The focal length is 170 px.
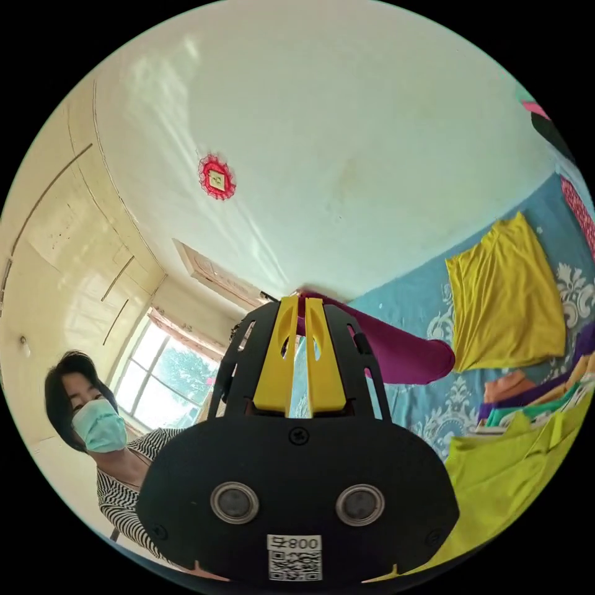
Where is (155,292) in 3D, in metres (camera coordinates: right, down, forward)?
(-3.125, -0.185, 2.958)

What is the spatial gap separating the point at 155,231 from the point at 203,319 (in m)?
2.035

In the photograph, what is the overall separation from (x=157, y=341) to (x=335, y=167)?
14.133 ft

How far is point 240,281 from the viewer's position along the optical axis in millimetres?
1952

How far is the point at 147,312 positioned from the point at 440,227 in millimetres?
4446

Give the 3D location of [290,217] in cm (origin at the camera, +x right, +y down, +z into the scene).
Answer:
(-4.5, -40.2, 77.8)

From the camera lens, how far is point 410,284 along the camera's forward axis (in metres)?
0.684

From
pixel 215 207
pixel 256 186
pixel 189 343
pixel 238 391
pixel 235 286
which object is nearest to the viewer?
pixel 238 391

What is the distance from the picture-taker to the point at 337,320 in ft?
0.315

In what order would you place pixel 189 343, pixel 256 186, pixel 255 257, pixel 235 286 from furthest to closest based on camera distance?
pixel 189 343
pixel 235 286
pixel 255 257
pixel 256 186

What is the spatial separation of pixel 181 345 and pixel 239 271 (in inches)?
110.10

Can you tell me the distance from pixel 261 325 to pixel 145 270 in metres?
3.722

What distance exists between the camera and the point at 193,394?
9.629 feet

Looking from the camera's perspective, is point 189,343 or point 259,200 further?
point 189,343

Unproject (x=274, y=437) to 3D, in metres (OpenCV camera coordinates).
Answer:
(-0.008, 0.042, 0.043)

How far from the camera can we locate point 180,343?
10.178 ft

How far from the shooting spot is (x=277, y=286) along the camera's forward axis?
4.756ft

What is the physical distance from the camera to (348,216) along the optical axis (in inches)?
25.72

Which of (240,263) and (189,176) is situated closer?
(189,176)

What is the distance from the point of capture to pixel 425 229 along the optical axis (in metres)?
0.531

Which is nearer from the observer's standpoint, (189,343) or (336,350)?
(336,350)

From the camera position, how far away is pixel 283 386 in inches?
2.55

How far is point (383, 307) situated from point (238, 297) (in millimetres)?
2204
